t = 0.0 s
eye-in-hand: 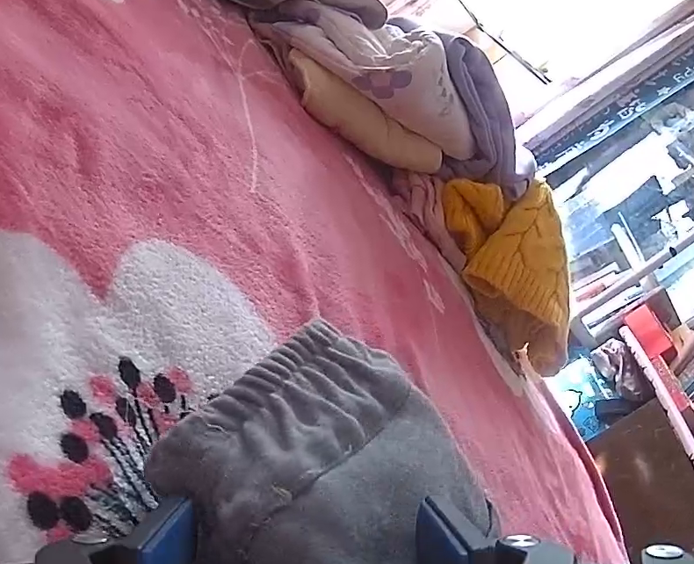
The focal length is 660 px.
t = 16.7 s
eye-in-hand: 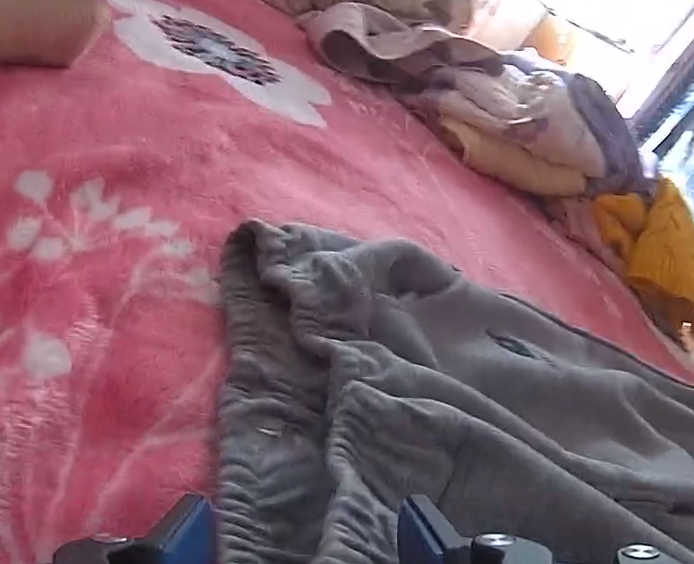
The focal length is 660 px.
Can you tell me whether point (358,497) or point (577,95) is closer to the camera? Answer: Point (358,497), it seems.
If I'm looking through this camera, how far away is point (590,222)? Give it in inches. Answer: Estimated at 29.6 inches.
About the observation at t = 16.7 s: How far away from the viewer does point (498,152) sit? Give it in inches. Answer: The camera is 28.3 inches from point (498,152).
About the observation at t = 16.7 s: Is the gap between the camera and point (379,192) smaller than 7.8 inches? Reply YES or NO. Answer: NO.
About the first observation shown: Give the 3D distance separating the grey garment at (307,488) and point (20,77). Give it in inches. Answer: It comes to 7.9 inches.
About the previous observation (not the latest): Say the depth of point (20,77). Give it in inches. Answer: Maybe 9.2 inches.
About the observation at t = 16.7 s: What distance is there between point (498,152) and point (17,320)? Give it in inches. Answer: It comes to 24.6 inches.
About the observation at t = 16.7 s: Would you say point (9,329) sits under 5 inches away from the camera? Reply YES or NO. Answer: NO.
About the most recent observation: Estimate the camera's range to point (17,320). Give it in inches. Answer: I'd say 7.0 inches.
